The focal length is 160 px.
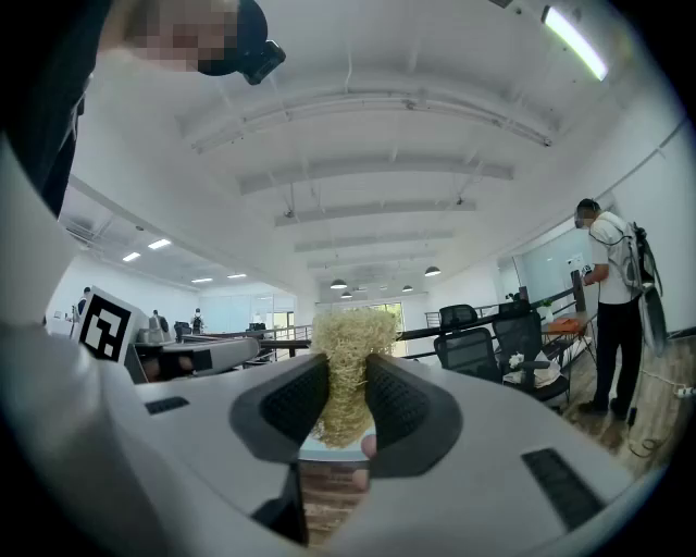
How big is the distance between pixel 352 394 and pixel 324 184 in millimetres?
3404

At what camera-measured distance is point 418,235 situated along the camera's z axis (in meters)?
4.980

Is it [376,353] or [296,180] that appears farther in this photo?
[296,180]

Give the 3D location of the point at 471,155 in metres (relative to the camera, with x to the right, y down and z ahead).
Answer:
(2.256, -2.097, 2.141)

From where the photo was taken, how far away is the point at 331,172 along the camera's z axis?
251.7 cm

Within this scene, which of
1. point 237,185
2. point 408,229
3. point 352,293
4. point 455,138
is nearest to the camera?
point 455,138

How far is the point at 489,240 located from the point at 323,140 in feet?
15.206

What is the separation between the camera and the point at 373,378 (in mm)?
92

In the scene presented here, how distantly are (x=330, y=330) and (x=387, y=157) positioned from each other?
3154mm

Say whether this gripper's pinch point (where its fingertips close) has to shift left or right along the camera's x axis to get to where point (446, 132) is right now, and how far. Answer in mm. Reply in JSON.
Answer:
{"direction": "right", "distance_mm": 1554}

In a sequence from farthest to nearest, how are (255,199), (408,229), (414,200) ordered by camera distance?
(408,229) > (414,200) > (255,199)

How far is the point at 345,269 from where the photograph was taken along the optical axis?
668.8cm

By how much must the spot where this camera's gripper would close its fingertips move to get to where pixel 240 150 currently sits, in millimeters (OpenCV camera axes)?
(-1628, -1891, 1778)

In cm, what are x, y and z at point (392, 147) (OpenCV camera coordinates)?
(73.0, -200.7, 222.9)

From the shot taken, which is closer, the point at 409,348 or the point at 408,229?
the point at 408,229

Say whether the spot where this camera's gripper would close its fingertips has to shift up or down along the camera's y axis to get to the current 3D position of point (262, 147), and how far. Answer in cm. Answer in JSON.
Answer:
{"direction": "up", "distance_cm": 191.9}

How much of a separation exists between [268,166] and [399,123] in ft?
7.210

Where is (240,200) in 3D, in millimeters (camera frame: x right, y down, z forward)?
(-2119, -1384, 2747)

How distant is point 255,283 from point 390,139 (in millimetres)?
5795

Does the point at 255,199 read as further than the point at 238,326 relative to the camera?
No

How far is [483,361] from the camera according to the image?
87.7 cm

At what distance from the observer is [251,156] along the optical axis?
204.7cm

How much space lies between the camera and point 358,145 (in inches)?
85.85

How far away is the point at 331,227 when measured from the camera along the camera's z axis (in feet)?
14.458

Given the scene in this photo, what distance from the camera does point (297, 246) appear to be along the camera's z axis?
16.633 feet

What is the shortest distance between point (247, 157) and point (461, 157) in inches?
147.46

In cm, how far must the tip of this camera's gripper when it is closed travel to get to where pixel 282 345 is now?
151.4
